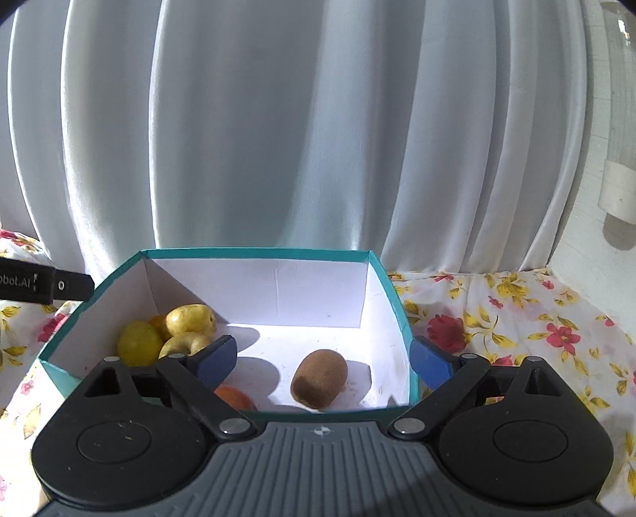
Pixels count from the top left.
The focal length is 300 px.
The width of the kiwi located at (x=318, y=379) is 4.6 cm.
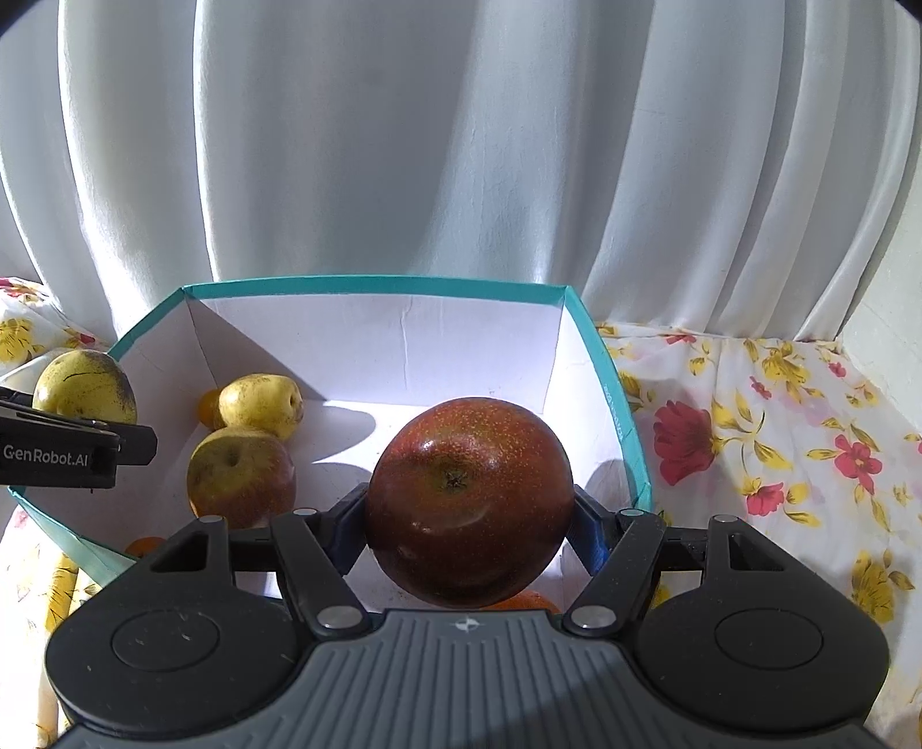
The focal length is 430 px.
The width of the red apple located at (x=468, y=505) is 5.3 cm.
